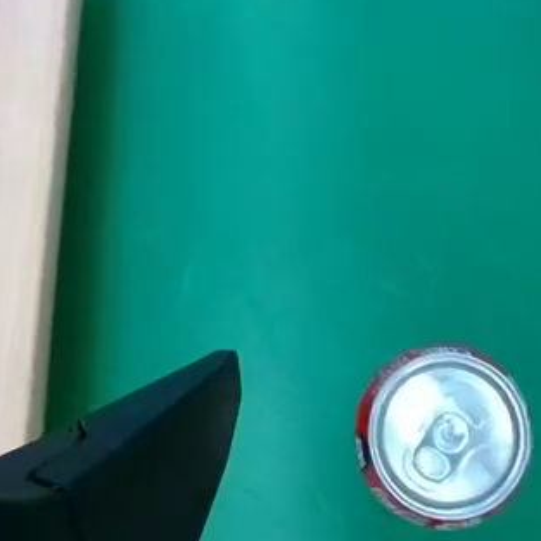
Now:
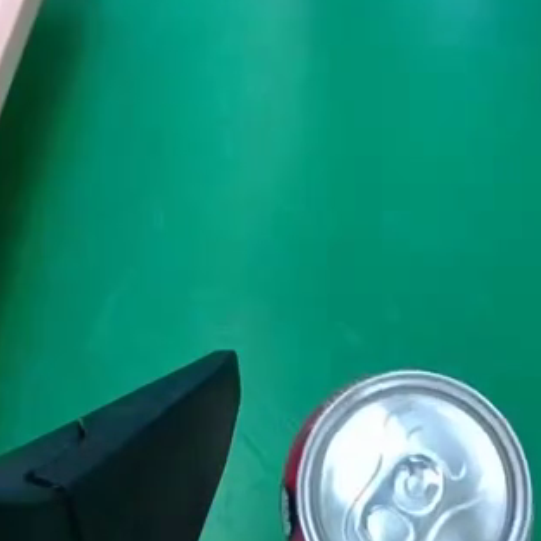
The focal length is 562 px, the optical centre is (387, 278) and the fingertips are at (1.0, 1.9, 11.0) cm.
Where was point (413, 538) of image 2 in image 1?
[449, 468]
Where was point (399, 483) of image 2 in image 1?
[438, 432]
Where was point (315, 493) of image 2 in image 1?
[381, 439]
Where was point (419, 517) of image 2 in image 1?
[452, 454]
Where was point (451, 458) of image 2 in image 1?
[474, 414]
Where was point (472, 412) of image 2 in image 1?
[490, 381]
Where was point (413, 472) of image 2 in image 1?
[448, 424]
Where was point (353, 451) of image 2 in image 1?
[406, 410]
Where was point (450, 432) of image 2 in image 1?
[474, 396]
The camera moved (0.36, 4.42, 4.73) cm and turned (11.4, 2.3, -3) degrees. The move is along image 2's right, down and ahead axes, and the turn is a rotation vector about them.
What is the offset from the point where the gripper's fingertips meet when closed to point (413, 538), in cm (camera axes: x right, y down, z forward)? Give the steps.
Match in image 1: (449, 468)
Lens distortion: small
Corrected for the turn = (449, 468) rotated by (-11.4, -2.3, 3) degrees = (417, 605)
Shift in y = 605 - 538 = 67 px
Pixels from centre = 605 - 278 = 327 px
Depth = (focal length * move down - pixels from centre * move ahead) / shift = (562 * 4.42 - 327 * 4.73) / 67 = (2484.04 - 1546.71) / 67 = 937.33 / 67 = 14.0 cm
Right of the camera = (x - centre x) * depth / focal length = (413 - 387) * 14.0 / 562 = 0.6 cm
Down from the camera = (y - centre y) * depth / focal length = (538 - 278) * 14.0 / 562 = 6.5 cm
Offset = (right, down, depth) - fingertips = (0.6, 6.5, 14.0) - (1.0, 1.9, 11.0) = (-0.4, 4.6, 3.0) cm
Between the fingers? no
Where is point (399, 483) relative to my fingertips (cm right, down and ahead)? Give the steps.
Match in image 1: (438, 432)
Lens distortion: small
Corrected for the turn = (438, 432) rotated by (-11.4, -2.3, 3) degrees = (407, 562)
Shift in y = 562 - 483 = 79 px
Pixels from centre = 562 - 278 = 284 px
Depth = (focal length * move down - pixels from centre * move ahead) / shift = (562 * 4.42 - 284 * 4.73) / 79 = (2484.04 - 1343.32) / 79 = 1140.72 / 79 = 14.4 cm
Right of the camera = (x - centre x) * depth / focal length = (399 - 387) * 14.4 / 562 = 0.3 cm
Down from the camera = (y - centre y) * depth / focal length = (483 - 278) * 14.4 / 562 = 5.3 cm
Offset = (right, down, depth) - fingertips = (0.3, 5.3, 14.4) - (1.0, 1.9, 11.0) = (-0.7, 3.4, 3.4) cm
Between the fingers? no
